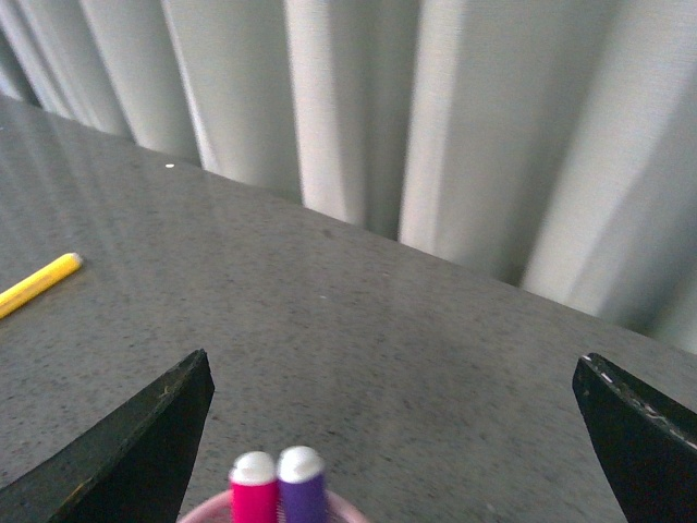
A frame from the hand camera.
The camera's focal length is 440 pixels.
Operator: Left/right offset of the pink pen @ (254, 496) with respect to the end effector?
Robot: Left: 3.8 centimeters
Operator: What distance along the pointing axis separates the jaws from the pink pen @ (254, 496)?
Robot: 0.7 centimeters
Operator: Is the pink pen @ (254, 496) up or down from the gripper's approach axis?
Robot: Down
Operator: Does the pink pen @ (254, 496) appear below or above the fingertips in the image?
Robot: Below
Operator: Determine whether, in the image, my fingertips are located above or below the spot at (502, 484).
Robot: Above
